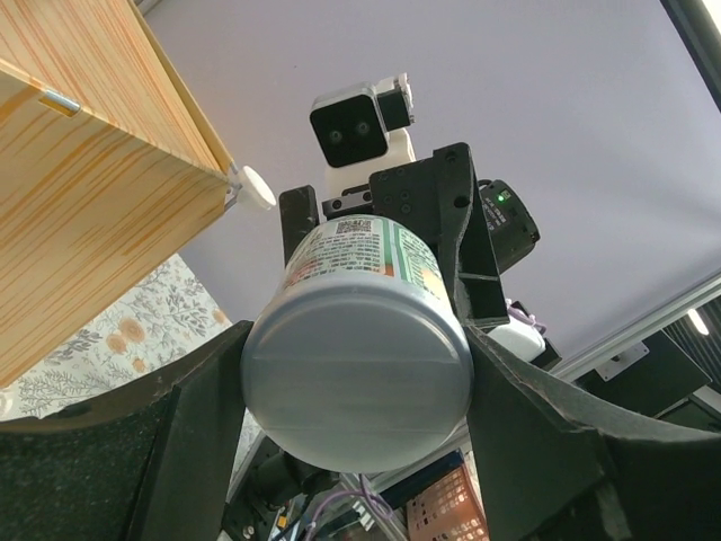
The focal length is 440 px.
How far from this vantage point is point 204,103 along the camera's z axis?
0.83 m

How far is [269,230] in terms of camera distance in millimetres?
871

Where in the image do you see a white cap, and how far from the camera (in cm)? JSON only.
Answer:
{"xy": [257, 187], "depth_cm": 31.6}

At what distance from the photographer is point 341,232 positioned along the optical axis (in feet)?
0.48

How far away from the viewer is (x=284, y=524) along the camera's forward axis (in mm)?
616

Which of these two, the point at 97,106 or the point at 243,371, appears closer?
the point at 243,371

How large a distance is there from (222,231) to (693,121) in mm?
894

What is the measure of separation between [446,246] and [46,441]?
0.16 meters

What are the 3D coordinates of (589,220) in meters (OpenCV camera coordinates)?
(0.425, -0.105, 0.816)

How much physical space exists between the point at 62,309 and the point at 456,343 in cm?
31.4

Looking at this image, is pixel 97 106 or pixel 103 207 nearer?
pixel 97 106

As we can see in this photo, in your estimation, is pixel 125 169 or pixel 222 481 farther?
pixel 125 169

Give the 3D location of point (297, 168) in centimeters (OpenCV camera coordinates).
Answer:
(-12.7, -20.8, 84.6)

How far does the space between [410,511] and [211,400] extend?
1.00 metres

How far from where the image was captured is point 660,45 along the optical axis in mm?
744

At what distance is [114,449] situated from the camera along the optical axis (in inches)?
2.67

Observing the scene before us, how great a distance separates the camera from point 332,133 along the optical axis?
0.27 metres

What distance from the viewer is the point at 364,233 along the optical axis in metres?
0.14
